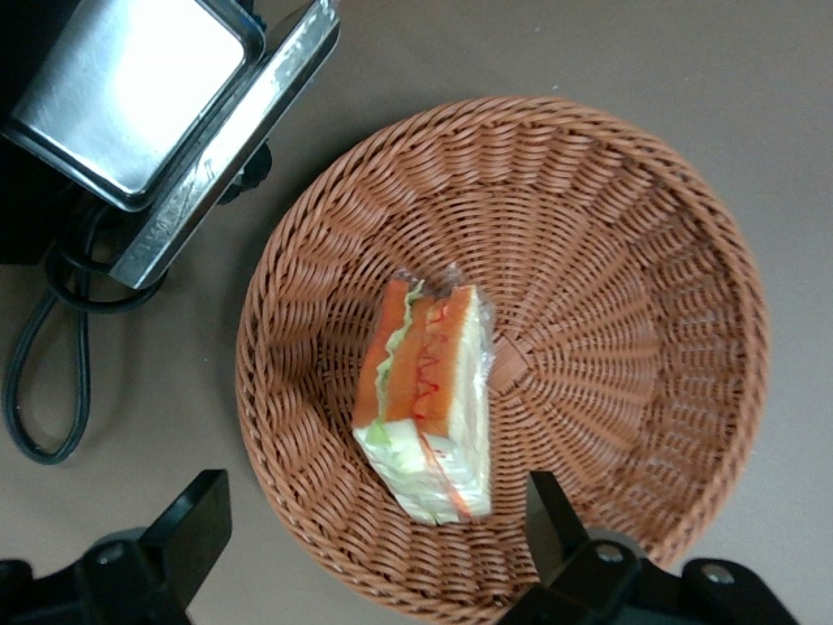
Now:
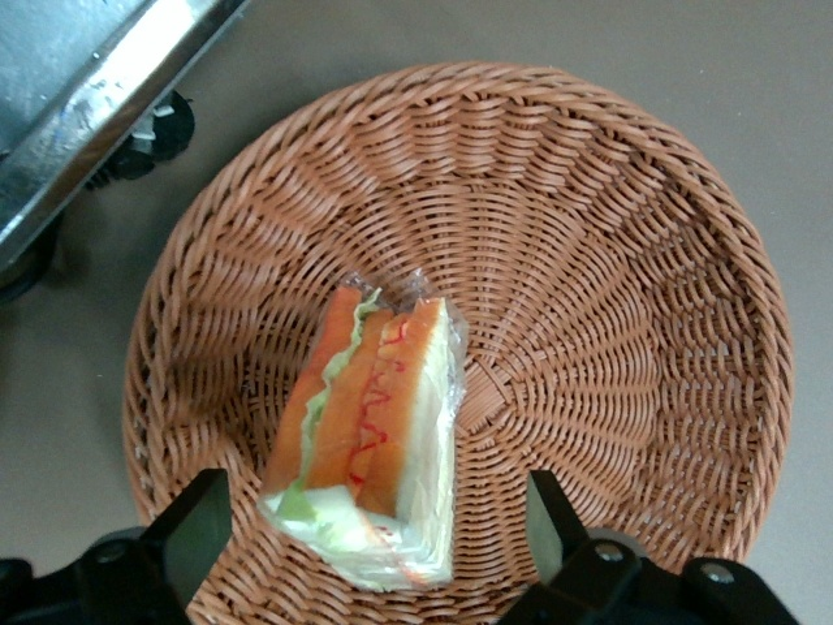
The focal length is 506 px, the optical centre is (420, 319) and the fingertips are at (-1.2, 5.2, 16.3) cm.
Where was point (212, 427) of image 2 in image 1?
[298, 394]
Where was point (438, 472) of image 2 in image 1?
[476, 419]
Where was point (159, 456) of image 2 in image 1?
[264, 415]
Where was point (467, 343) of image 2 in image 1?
[495, 320]
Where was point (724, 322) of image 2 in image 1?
[709, 293]
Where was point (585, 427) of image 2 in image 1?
[596, 386]
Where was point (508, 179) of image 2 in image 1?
[523, 184]
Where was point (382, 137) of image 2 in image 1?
[419, 160]
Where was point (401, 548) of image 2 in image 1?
[452, 468]
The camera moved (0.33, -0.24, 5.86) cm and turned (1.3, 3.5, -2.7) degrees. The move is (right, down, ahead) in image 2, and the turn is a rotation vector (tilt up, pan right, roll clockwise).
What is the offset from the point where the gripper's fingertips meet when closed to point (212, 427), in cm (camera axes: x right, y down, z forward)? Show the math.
Match in image 1: (298, 394)
Lens distortion: small
With the camera's turn undone = (298, 394) rotated by (-1.3, -3.5, 2.7) degrees = (261, 400)
Shift in x = 261 - 212 = 49 px
Pixels from centre = 261 - 420 = -159 px
Depth = (focal length * move right - pixels from centre * move ahead) / shift = (506 * 0.33 - (-159) * 5.86) / 49 = (166.98 - (-931.74)) / 49 = 1098.72 / 49 = 22.4 cm
Right of the camera = (x - centre x) * depth / focal length = (212 - 420) * 22.4 / 506 = -9.2 cm
Down from the camera = (y - centre y) * depth / focal length = (427 - 319) * 22.4 / 506 = 4.8 cm
Offset = (right, down, depth) - fingertips = (-9.2, 4.8, 22.4) - (-1.2, 5.2, 16.3) = (-8.0, -0.4, 6.1) cm
Between the fingers? no
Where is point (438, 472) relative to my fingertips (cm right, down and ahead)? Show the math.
Match in image 1: (476, 419)
Lens distortion: small
With the camera's turn undone = (476, 419) rotated by (-1.3, -3.5, 2.7) degrees = (440, 432)
Shift in y = 432 - 472 = -40 px
Pixels from centre = 432 - 319 = 113 px
Depth = (focal length * move down - pixels from centre * move ahead) / shift = (506 * (-0.24) - 113 * 5.86) / (-40) = (-121.44 - 662.18) / (-40) = -783.62 / (-40) = 19.6 cm
Right of the camera = (x - centre x) * depth / focal length = (438 - 420) * 19.6 / 506 = 0.7 cm
Down from the camera = (y - centre y) * depth / focal length = (472 - 319) * 19.6 / 506 = 5.9 cm
Offset = (right, down, depth) - fingertips = (0.7, 5.9, 19.6) - (-1.2, 5.2, 16.3) = (1.9, 0.7, 3.3) cm
Between the fingers? no
